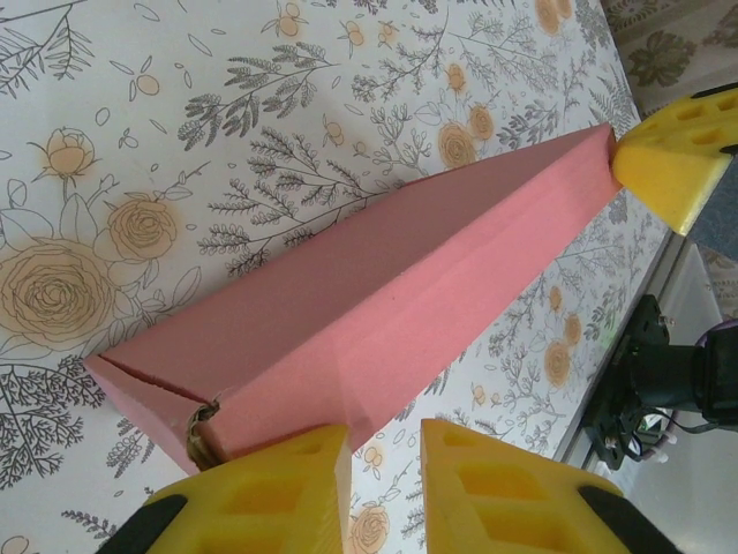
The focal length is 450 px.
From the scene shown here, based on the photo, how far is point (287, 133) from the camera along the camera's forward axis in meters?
0.24

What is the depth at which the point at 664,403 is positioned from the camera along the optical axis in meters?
0.42

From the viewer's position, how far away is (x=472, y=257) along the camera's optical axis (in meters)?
0.12

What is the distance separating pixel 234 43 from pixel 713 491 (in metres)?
0.76

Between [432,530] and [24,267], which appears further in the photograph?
[24,267]

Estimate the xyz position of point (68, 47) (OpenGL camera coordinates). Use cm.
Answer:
(-12.5, 9.4, -18.2)

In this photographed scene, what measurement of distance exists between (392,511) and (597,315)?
0.29m

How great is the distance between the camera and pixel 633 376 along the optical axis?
43.5cm

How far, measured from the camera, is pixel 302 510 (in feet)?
0.20

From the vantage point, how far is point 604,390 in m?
0.42

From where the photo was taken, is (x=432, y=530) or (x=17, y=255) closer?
(x=432, y=530)

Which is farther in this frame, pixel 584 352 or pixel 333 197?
pixel 584 352

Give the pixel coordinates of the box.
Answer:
[381,289]

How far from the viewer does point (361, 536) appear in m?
0.25

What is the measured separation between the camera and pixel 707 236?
168 millimetres

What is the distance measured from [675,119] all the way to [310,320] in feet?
0.54

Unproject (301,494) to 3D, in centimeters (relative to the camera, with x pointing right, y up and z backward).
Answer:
(-1.1, -3.2, -6.7)

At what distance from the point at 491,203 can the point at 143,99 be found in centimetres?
16.1
